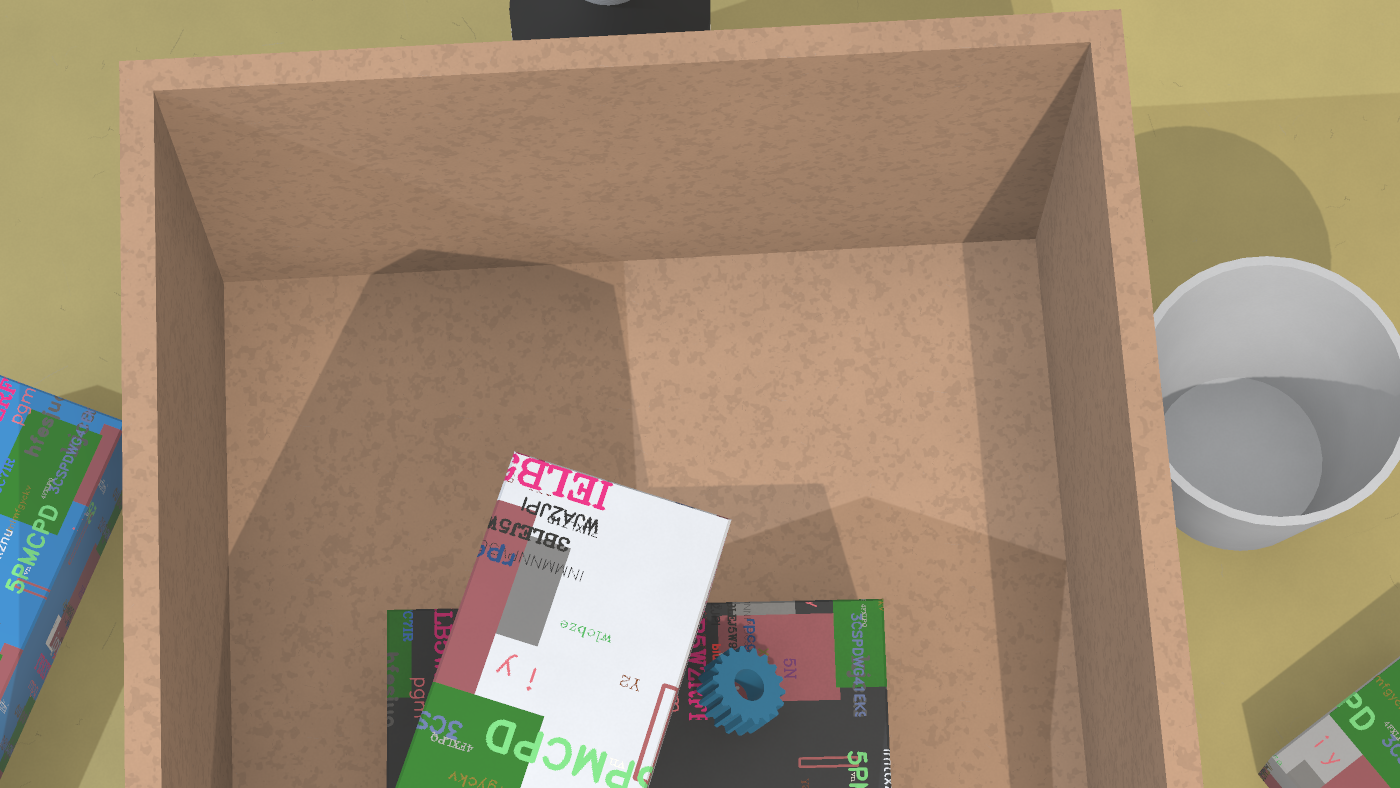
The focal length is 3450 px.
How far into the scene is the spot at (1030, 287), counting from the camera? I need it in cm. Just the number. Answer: 118.6
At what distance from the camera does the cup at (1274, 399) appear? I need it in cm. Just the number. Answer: 117.3
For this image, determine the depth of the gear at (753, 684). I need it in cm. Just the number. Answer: 106.8
